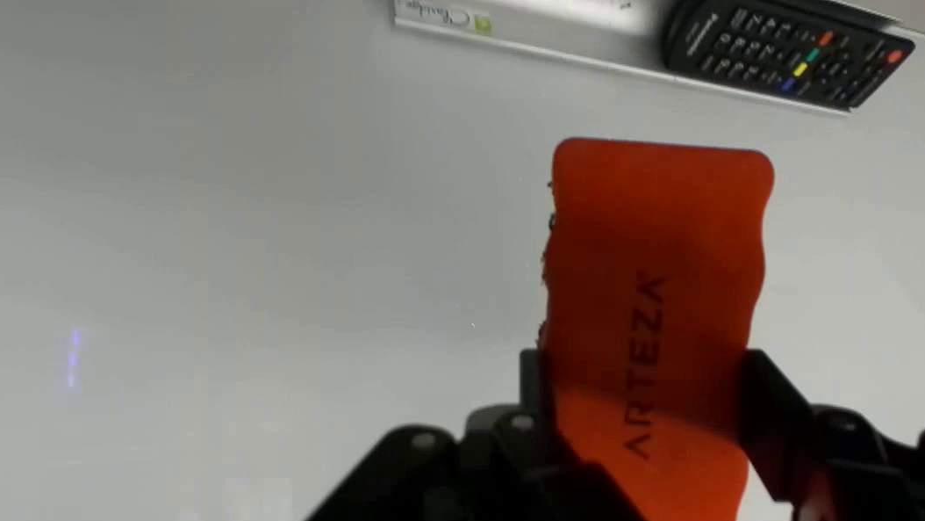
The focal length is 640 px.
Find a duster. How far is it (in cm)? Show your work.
Pixel: (657, 220)
Edge pixels: (546, 327), (746, 343)
Span in pixels = √((746 - 546)² + (343 - 327)²) = 201 px
Real span ≈ 4.7 cm
Distance from the camera = focal length × real span / span in pixels = 640 × 4.7 / 201 = 15.0 cm
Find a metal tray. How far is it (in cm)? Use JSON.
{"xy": [552, 34], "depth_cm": 34.4}
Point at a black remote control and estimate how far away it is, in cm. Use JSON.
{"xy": [785, 53], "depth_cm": 37.5}
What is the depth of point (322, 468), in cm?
32.8
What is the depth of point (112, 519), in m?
0.288
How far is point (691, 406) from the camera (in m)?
0.154
